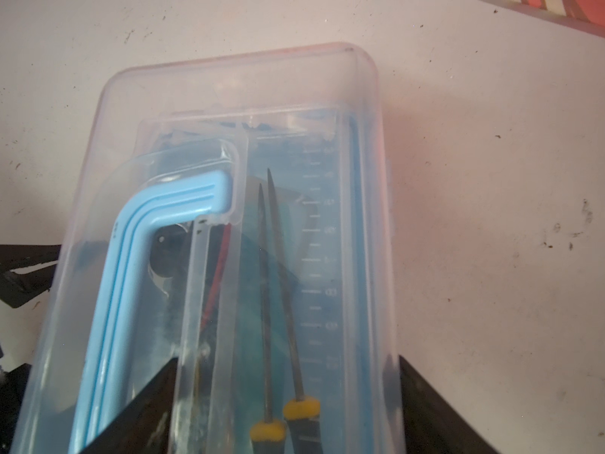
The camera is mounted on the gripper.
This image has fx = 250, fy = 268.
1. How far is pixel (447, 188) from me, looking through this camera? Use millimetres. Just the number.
226
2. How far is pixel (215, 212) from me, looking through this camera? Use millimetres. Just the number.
101
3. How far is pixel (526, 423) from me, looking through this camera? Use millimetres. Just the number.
180
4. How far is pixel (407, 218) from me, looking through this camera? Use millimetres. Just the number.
221
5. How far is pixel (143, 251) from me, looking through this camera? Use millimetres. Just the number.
101
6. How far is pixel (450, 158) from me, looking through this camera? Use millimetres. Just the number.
232
